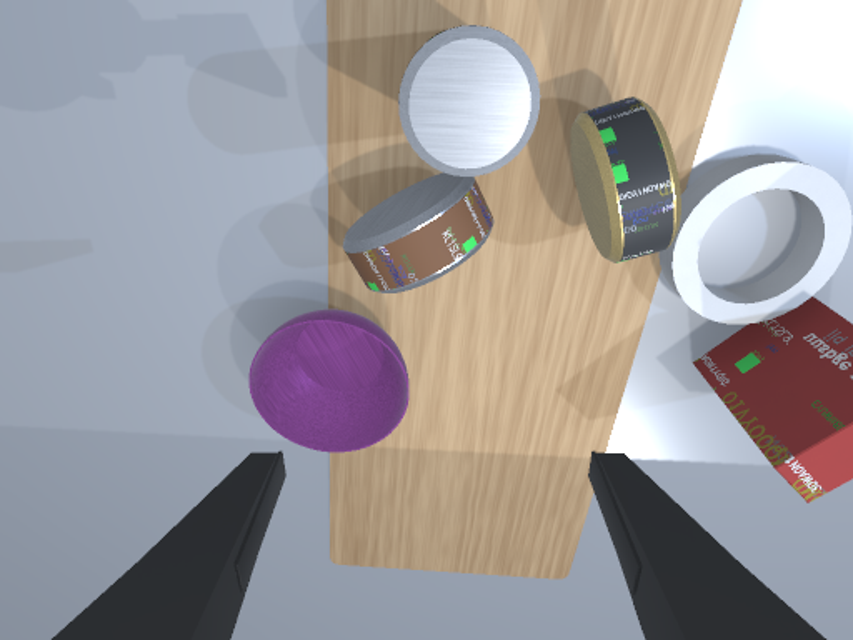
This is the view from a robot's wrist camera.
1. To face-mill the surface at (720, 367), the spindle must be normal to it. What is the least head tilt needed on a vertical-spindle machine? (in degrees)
about 90 degrees
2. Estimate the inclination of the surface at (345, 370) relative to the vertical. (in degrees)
about 90 degrees
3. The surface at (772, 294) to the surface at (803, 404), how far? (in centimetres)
about 7.7 cm
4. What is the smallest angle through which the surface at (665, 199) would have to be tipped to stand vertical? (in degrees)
about 89 degrees
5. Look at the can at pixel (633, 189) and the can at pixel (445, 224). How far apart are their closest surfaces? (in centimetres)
about 5.5 cm
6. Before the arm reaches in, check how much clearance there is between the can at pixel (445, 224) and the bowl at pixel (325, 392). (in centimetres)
about 3.0 cm
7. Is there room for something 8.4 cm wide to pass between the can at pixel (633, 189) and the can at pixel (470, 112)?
no
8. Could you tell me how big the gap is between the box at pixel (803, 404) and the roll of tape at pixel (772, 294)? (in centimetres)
about 0.9 cm
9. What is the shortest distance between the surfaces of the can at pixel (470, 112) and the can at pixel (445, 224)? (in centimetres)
about 1.9 cm
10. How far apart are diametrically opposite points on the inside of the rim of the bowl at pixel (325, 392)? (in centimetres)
about 10.4 cm
